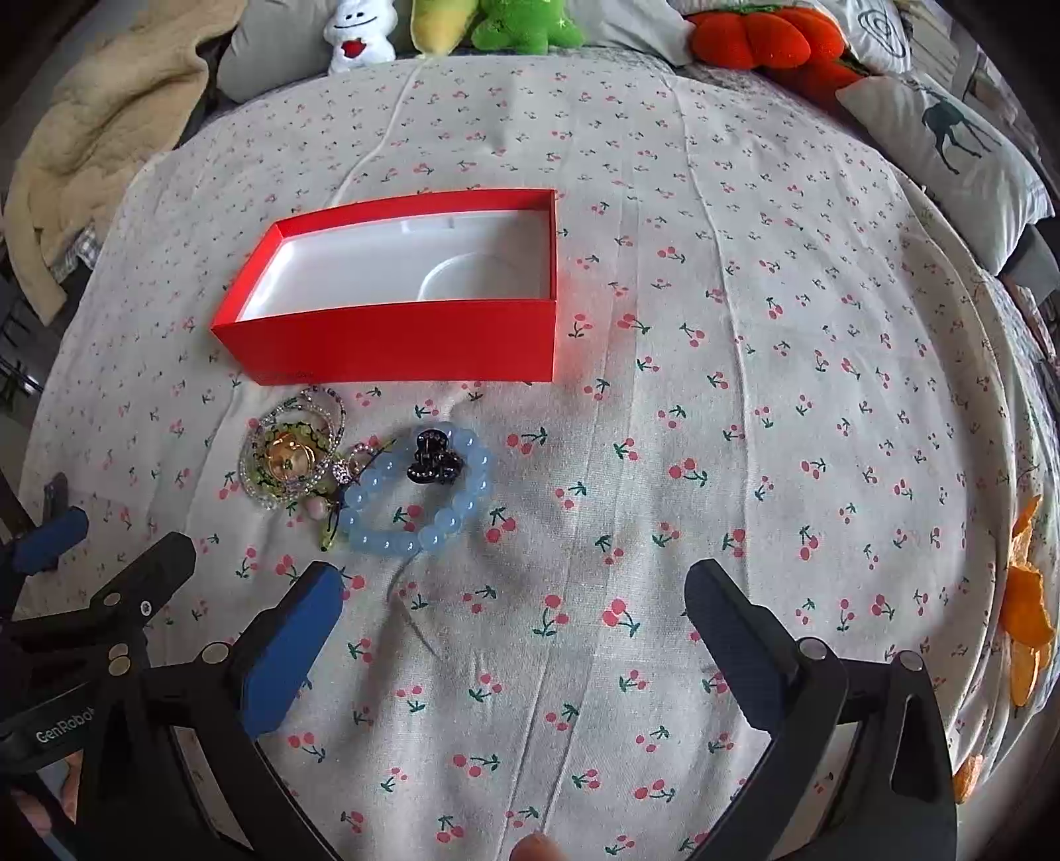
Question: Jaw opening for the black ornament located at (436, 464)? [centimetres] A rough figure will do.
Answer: 2 centimetres.

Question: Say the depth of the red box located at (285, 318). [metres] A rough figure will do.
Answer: 0.16 metres.

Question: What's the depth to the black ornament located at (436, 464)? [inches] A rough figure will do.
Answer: 7 inches.

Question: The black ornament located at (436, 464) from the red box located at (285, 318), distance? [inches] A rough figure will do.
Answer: 4 inches.

